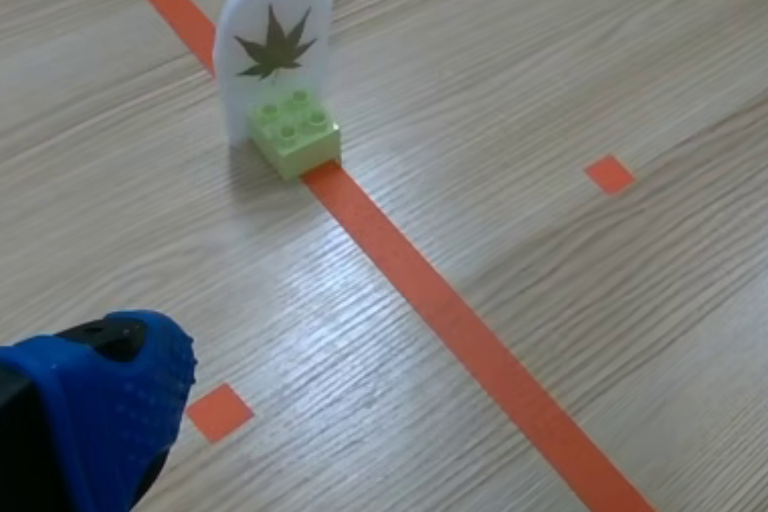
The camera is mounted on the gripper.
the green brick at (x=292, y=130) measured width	3.6 centimetres
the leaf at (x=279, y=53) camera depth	35.3 centimetres
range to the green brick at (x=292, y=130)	36.3 centimetres
